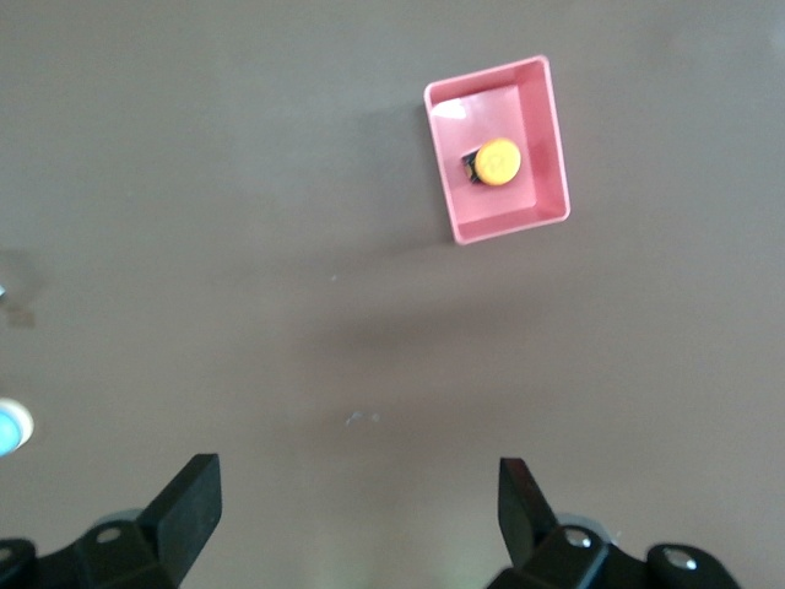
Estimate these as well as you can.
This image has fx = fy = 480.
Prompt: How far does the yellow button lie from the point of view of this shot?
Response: 41.9 centimetres.

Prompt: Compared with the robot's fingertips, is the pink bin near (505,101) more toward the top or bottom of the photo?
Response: Top.

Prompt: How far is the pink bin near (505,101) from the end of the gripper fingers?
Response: 42.5 centimetres.

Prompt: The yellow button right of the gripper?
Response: Yes.

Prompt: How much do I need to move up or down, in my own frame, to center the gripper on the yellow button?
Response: 14.5 centimetres up.

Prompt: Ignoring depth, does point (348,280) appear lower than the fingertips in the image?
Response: No.

